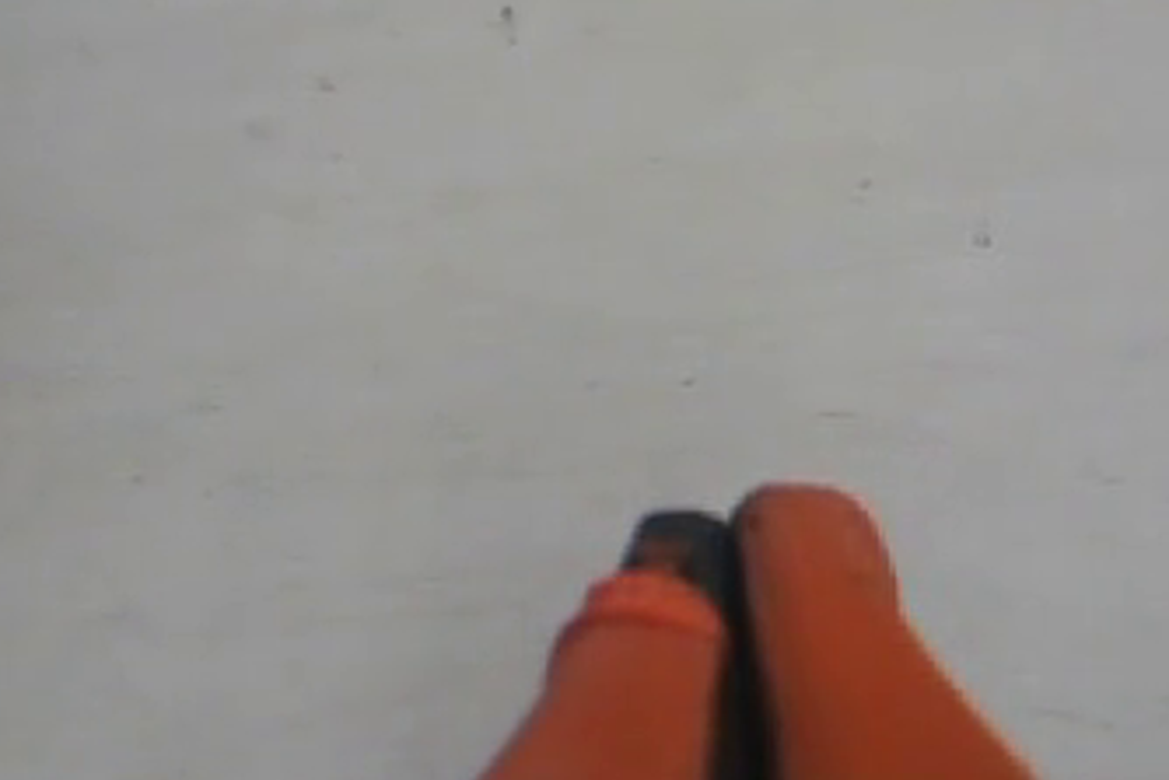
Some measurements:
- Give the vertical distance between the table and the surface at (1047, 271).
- 0 mm
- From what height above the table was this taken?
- 265 mm
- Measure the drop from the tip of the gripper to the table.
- 167 mm
